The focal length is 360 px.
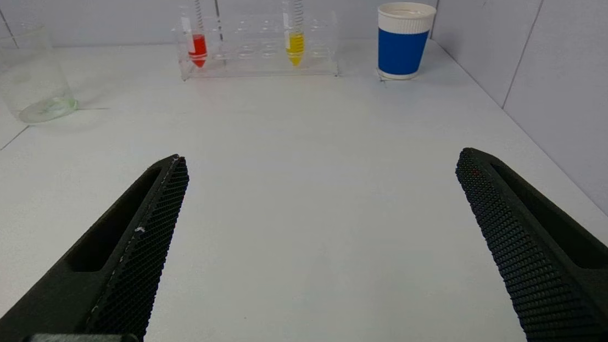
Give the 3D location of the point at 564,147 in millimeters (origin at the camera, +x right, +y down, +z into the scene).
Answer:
(253, -23, 352)

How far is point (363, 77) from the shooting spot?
1.778 feet

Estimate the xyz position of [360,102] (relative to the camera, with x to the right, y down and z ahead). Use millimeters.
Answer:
(74, -91, 476)

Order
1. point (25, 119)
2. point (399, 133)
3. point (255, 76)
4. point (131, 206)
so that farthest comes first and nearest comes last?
point (255, 76) > point (25, 119) > point (399, 133) > point (131, 206)

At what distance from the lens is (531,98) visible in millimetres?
401

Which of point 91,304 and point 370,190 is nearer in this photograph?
point 91,304

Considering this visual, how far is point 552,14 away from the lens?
366 mm

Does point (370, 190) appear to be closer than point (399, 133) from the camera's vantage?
Yes

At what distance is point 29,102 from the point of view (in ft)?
1.417

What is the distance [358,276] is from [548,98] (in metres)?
0.288

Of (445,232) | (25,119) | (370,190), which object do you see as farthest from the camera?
(25,119)

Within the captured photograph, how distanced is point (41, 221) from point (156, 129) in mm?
163

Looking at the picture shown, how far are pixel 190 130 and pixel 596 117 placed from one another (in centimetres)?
40.3

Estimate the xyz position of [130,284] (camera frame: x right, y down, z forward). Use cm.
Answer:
(-4.0, 2.6, 8.0)

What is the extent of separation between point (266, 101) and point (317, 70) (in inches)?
4.52

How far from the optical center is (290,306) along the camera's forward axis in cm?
23.9

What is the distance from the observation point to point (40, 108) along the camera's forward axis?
17.32 inches

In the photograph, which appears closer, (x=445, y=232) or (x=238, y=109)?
(x=445, y=232)

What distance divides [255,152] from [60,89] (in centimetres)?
28.3

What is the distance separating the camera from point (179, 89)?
51.7 centimetres

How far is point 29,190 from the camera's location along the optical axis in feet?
1.114

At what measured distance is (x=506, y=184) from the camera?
102 mm

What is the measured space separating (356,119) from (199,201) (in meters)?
0.216
